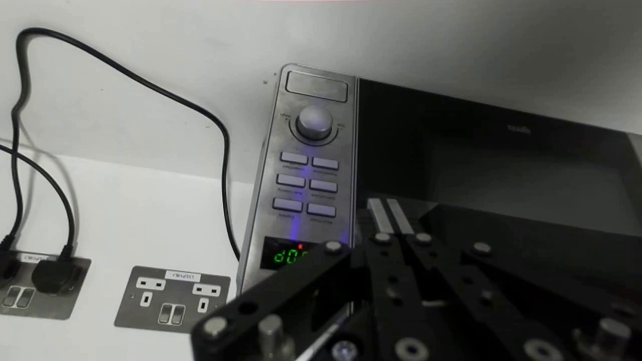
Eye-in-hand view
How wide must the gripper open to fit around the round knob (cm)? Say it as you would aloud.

three centimetres

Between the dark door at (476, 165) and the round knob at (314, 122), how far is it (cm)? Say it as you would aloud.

sixteen centimetres

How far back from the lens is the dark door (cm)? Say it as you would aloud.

thirty-three centimetres

